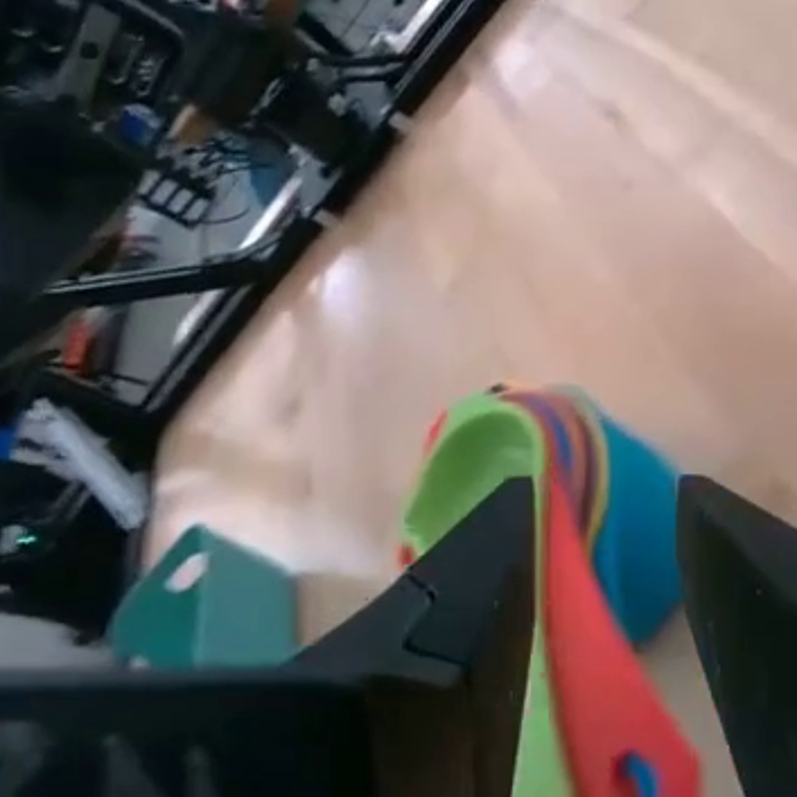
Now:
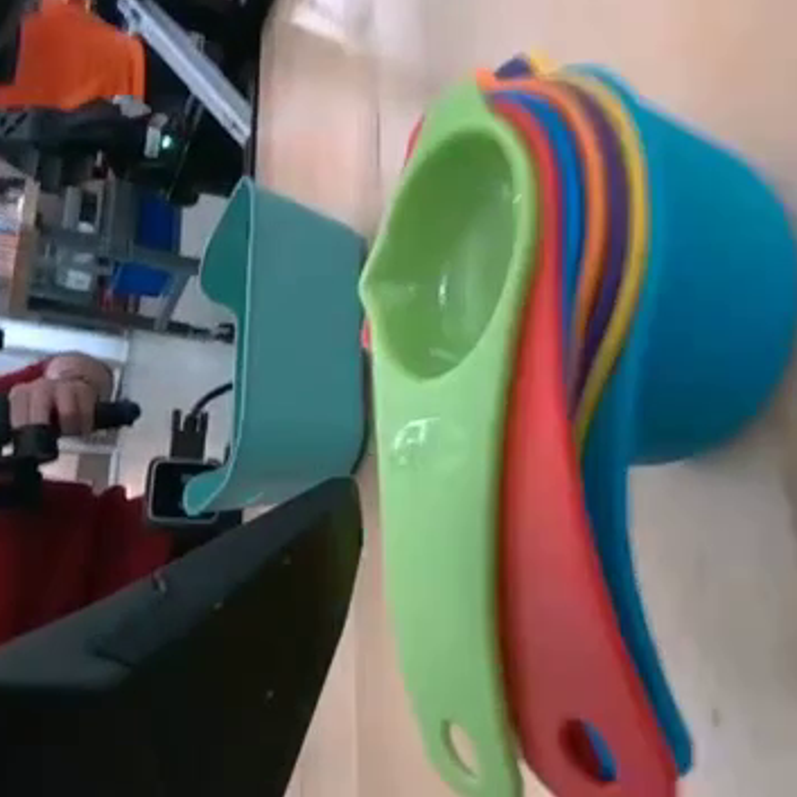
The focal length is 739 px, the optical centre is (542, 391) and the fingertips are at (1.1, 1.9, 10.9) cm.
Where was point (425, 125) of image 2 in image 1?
[447, 418]
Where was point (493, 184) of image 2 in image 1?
[496, 449]
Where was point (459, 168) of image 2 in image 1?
[474, 439]
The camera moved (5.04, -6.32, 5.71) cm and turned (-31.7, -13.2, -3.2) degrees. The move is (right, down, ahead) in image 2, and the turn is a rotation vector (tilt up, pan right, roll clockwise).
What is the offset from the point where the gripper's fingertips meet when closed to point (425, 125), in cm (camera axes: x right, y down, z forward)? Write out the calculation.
Match in image 1: (447, 418)
Lens distortion: small
With the camera's turn undone = (447, 418) rotated by (31.7, 13.2, 3.2) degrees = (633, -31)
Disparity in x = 633 - 425 = 208 px
Pixels from centre = 633 - 542 = 91 px
Depth = (focal length * move right - pixels from centre * move ahead) / disparity = (739 * 5.04 - 91 * 5.71) / 208 = (3724.56 - 519.61) / 208 = 3204.95 / 208 = 15.4 cm
Right of the camera = (x - centre x) * depth / focal length = (425 - 542) * 15.4 / 739 = -2.4 cm
Down from the camera = (y - centre y) * depth / focal length = (125 - 391) * 15.4 / 739 = -5.5 cm
From the fingertips = (right, down, depth) - fingertips = (-2.4, -5.5, 15.4) - (1.1, 1.9, 10.9) = (-3.5, -7.4, 4.5) cm
Between the fingers? no
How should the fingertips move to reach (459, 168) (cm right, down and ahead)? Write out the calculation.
Match in image 1: (474, 439)
Lens distortion: small
With the camera's turn undone = (474, 439) rotated by (31.7, 13.2, 3.2) degrees = (662, -4)
Disparity in x = 662 - 459 = 203 px
Pixels from centre = 662 - 542 = 120 px
Depth = (focal length * move right - pixels from centre * move ahead) / disparity = (739 * 5.04 - 120 * 5.71) / 203 = (3724.56 - 685.2) / 203 = 3039.36 / 203 = 15.0 cm
Right of the camera = (x - centre x) * depth / focal length = (459 - 542) * 15.0 / 739 = -1.7 cm
Down from the camera = (y - centre y) * depth / focal length = (168 - 391) * 15.0 / 739 = -4.5 cm
From the fingertips = (right, down, depth) - fingertips = (-1.7, -4.5, 15.0) - (1.1, 1.9, 10.9) = (-2.8, -6.4, 4.1) cm
Between the fingers? no
